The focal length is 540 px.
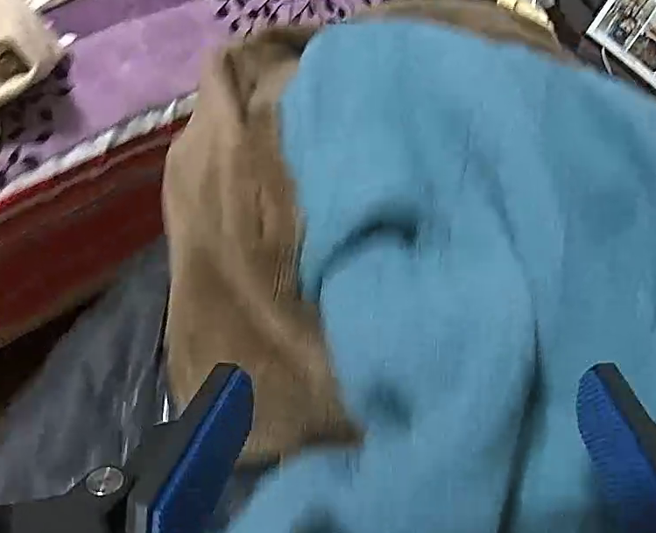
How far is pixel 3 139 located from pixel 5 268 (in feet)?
0.664

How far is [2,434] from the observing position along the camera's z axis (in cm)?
26.5

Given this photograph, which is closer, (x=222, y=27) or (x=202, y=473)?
(x=202, y=473)

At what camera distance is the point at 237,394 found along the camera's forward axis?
114 mm

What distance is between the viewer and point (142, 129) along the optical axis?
73.2cm

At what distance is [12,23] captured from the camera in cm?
59.1

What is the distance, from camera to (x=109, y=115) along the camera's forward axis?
0.712 m

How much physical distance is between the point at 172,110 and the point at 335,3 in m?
0.327

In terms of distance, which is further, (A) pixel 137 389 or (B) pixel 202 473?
(A) pixel 137 389

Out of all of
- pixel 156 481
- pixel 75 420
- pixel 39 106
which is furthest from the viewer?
pixel 39 106

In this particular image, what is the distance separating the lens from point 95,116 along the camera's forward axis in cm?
70.7

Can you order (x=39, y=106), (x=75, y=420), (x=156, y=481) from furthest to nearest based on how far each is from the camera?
1. (x=39, y=106)
2. (x=75, y=420)
3. (x=156, y=481)

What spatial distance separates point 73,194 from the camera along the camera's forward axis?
0.731m

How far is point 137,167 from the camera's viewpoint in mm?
777

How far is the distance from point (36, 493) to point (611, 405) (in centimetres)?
29.0

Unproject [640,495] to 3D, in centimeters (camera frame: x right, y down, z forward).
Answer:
(5.2, 4.1, 7.6)

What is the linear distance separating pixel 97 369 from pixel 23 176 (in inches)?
19.81

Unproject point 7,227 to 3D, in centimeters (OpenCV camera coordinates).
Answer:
(-47.1, -4.8, 68.9)

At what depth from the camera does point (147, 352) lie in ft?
0.984

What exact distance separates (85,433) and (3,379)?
84.7cm

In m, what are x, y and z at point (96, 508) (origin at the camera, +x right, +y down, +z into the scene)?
(-0.038, 0.038, 0.075)

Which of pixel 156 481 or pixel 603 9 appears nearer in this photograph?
pixel 156 481

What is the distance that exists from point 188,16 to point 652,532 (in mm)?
882
